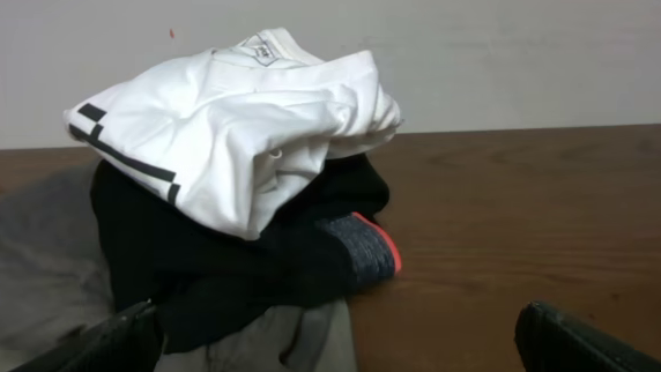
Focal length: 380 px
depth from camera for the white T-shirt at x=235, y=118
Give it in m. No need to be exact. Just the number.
0.22
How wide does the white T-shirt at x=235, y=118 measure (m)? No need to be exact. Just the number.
0.18
